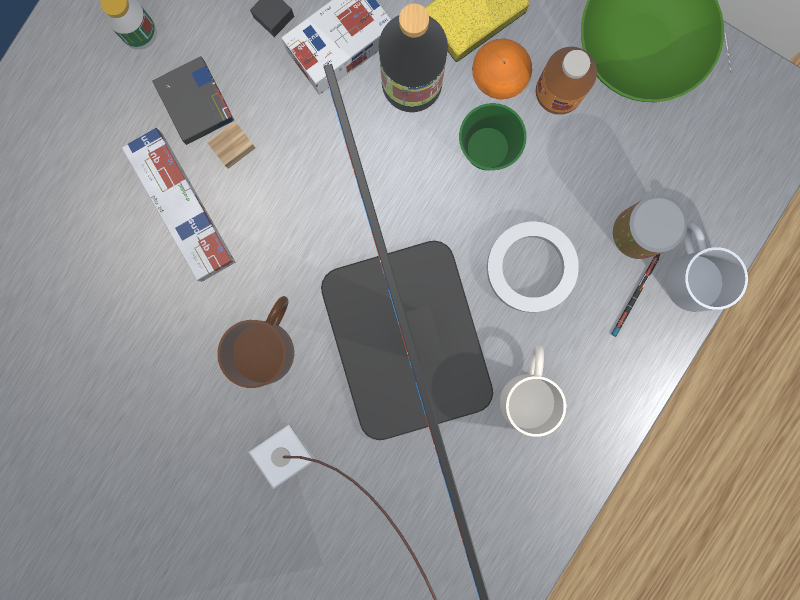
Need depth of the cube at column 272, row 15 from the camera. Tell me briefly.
It's roughly 4.9 feet from the lens.
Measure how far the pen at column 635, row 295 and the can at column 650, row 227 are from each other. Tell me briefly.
Best guess: 0.4 feet.
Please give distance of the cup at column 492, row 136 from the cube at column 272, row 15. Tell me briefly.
They're about 1.0 feet apart.
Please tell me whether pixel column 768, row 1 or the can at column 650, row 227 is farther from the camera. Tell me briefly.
Pixel column 768, row 1 sits farther back.
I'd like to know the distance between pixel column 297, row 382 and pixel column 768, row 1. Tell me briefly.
I get 3.6 feet.
